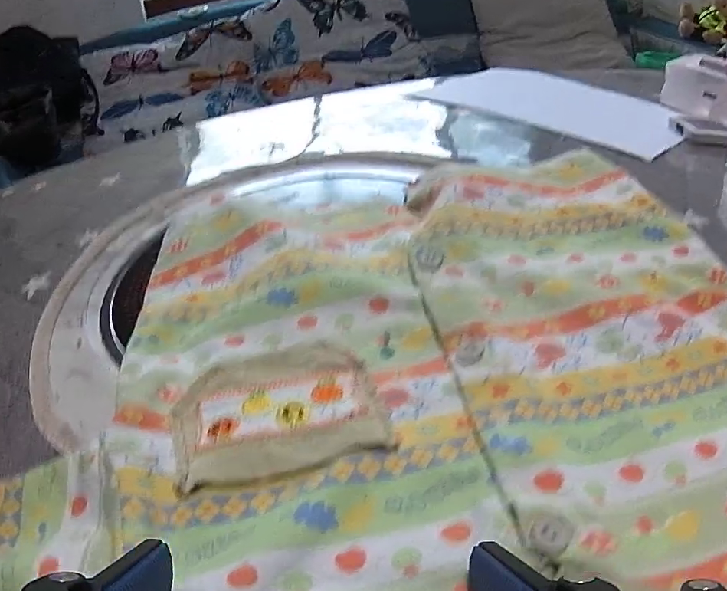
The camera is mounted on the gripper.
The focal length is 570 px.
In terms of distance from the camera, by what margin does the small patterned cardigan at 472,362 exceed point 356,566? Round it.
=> 0.07 meters
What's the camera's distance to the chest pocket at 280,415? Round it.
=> 0.21 meters
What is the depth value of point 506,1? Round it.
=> 1.87 meters
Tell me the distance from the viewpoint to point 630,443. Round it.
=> 0.18 meters
